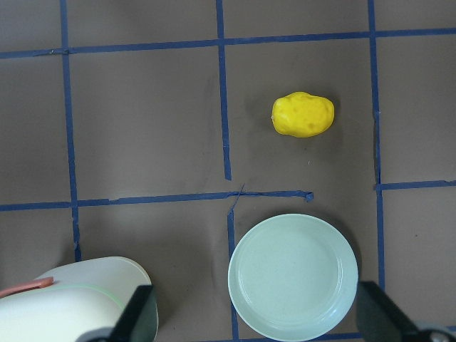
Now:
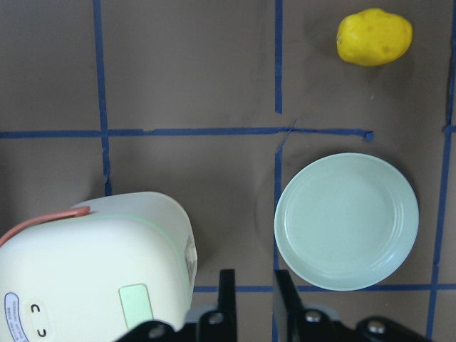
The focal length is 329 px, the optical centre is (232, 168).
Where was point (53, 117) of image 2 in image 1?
[29, 192]
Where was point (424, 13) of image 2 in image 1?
[347, 90]
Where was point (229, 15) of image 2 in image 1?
[181, 99]
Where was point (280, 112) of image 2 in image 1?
[229, 179]
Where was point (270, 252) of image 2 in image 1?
[228, 308]
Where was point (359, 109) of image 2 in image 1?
[298, 173]
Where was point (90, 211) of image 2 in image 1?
[53, 282]
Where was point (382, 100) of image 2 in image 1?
[318, 165]
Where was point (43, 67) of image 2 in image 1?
[20, 148]
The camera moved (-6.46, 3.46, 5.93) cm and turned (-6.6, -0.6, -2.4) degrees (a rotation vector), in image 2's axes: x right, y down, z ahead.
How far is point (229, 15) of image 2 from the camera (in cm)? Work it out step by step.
Match in image 1: (181, 99)
Lens distortion: small
Without the rotation = (181, 99) rotated by (6.6, 0.6, 2.4) degrees = (187, 56)
Shift in x = 187 - 229 = -42 px
Pixels from centre = 187 - 232 = -45 px
Depth = (focal length * move right - pixels from centre * move ahead) / shift = (329 * (-6.46) - (-45) * 5.93) / (-42) = (-2125.34 - (-266.85)) / (-42) = -1858.49 / (-42) = 44.2 cm
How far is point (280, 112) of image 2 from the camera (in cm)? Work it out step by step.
Match in image 1: (229, 179)
Lens distortion: small
Without the rotation = (229, 179) rotated by (6.6, 0.6, 2.4) degrees = (233, 141)
Shift in x = 233 - 280 = -47 px
Pixels from centre = 233 - 232 = 1 px
Depth = (focal length * move right - pixels from centre * move ahead) / shift = (329 * (-6.46) - 1 * 5.93) / (-47) = (-2125.34 - 5.93) / (-47) = -2131.27 / (-47) = 45.3 cm
